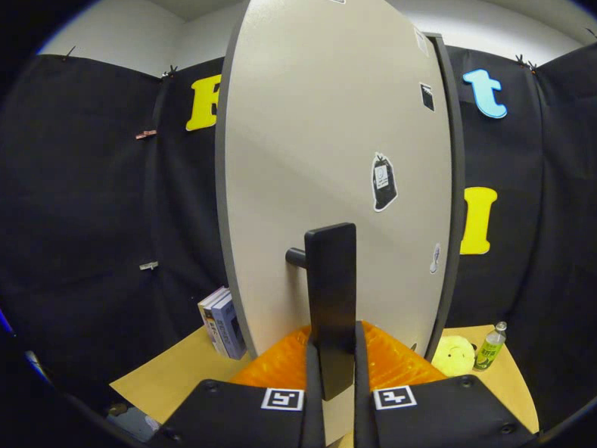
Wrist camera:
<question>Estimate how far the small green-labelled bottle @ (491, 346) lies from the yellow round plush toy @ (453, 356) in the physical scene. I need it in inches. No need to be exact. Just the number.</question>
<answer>4</answer>
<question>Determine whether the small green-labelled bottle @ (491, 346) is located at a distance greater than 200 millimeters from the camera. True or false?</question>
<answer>true</answer>
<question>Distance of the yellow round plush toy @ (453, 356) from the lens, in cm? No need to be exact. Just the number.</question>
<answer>45</answer>
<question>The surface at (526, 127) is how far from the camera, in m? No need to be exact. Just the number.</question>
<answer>0.57</answer>
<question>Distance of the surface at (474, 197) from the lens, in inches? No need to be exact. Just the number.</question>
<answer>29</answer>
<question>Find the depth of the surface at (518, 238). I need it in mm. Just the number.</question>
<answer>681</answer>
